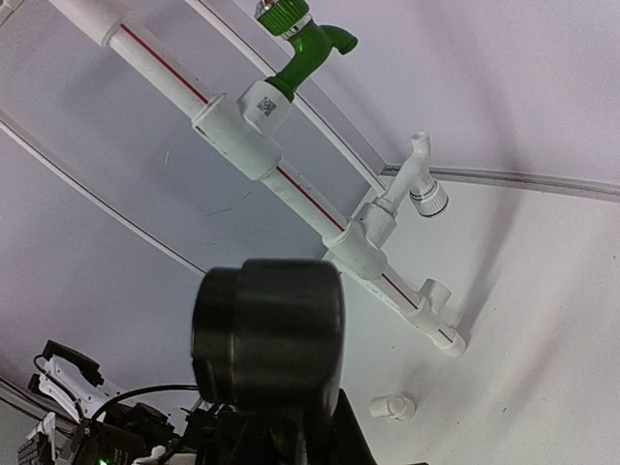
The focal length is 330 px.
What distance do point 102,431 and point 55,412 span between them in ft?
2.18

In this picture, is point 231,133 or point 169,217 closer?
point 231,133

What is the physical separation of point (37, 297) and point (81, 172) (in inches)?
11.68

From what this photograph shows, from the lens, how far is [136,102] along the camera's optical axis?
59.9 centimetres

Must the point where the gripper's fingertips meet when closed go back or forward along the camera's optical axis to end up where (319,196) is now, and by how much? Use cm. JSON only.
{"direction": "forward", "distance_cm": 17.0}

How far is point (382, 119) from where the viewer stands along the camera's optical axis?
75.2 centimetres

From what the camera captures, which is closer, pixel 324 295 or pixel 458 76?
pixel 324 295

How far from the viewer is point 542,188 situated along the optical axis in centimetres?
49.7

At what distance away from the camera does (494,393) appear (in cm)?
37.4

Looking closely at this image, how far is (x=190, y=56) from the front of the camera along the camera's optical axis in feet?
2.08

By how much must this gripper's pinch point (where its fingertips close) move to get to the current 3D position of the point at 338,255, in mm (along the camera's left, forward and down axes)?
(-29, 201, -32)

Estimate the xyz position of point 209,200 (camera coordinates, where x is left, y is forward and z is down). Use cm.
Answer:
(20.6, 71.7, -7.4)

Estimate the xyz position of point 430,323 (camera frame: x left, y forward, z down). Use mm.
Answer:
(-154, 374, 108)

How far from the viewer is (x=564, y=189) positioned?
0.46 meters

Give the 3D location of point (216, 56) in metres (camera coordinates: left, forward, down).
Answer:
(0.194, 0.662, -0.397)

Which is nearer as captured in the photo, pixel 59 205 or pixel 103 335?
pixel 59 205

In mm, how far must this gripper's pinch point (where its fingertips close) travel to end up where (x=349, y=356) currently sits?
548

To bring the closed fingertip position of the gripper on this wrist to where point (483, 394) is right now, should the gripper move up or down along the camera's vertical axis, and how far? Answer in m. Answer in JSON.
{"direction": "down", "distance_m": 0.175}

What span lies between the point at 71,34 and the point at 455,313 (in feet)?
3.00

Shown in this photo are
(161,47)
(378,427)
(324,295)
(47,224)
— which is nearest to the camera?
(324,295)

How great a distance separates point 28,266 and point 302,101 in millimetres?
677

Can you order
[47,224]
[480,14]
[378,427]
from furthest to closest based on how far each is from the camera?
[47,224]
[378,427]
[480,14]

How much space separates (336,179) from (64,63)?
28.09 inches

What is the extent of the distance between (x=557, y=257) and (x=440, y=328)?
0.23 meters

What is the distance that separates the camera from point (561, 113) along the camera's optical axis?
38.4 cm

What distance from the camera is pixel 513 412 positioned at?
338 millimetres

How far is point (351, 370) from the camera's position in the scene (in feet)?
1.90
